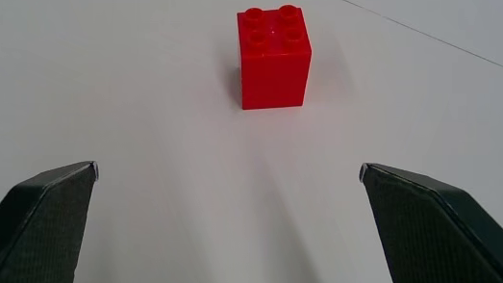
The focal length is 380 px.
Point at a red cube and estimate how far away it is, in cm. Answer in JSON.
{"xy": [274, 43], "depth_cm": 16.4}
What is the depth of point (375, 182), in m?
0.09
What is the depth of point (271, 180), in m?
0.17
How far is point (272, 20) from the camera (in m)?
0.17
